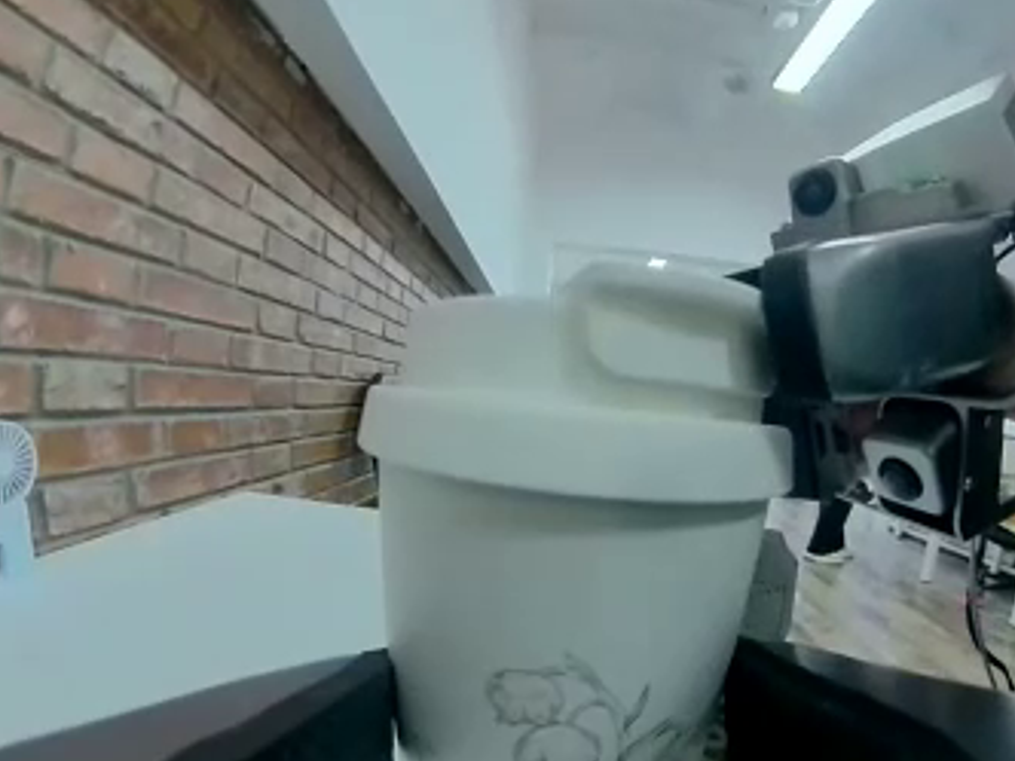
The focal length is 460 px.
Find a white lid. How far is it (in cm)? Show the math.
Pixel: (619, 386)
Opposite edges: (573, 493), (589, 268)
Size in pixels = sqrt((589 - 573)^2 + (493 - 268)^2) = 226 px
True size: about 2.7 cm
Depth = focal length * true size / size in pixels = 460 * 2.7 / 226 = 5.5 cm
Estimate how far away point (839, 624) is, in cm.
190.6
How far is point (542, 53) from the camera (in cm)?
240.2
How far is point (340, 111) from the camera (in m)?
0.693
